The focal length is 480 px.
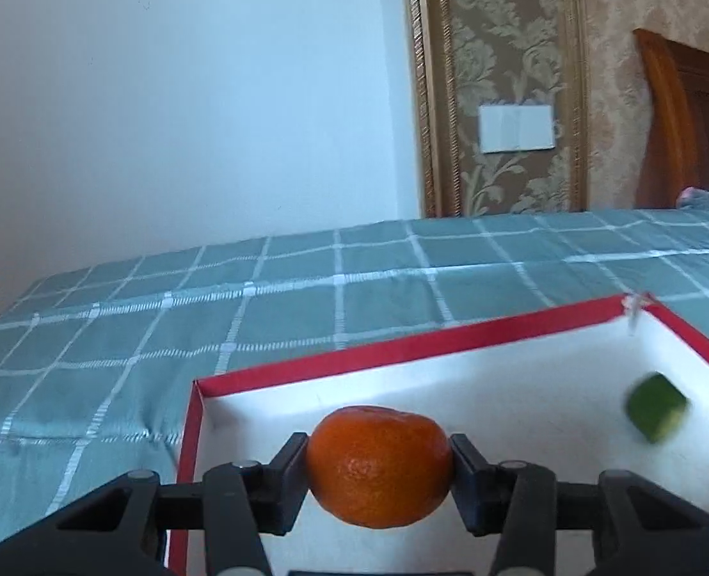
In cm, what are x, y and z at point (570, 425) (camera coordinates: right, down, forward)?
(12.4, 7.8, 24.7)

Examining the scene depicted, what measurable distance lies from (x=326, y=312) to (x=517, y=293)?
172mm

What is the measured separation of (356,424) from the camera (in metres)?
0.128

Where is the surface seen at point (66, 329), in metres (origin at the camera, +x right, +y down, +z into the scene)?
(-0.308, 0.038, 0.442)

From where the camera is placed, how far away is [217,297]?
1.529 feet

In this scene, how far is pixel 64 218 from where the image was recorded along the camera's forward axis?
2.454ft

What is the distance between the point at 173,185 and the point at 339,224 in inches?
12.45

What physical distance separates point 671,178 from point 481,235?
729mm

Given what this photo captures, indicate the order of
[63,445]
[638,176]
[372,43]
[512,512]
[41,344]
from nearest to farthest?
[512,512] < [63,445] < [41,344] < [372,43] < [638,176]

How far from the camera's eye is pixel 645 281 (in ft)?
1.336

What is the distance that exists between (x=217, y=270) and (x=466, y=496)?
47.0 centimetres

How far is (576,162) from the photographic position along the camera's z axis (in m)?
0.920

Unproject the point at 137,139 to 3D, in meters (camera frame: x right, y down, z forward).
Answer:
(-0.378, -0.263, 0.743)

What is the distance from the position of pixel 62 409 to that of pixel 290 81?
2.185 feet

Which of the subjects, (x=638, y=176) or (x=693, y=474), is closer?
(x=693, y=474)

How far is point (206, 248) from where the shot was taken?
616mm

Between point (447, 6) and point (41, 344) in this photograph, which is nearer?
point (41, 344)

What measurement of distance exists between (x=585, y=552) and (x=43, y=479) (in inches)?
12.34

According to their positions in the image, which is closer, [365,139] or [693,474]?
[693,474]

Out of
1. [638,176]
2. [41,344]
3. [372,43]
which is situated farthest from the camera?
[638,176]

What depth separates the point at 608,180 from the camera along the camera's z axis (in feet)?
3.362

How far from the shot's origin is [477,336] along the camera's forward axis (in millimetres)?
300

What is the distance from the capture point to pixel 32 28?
1.974 feet
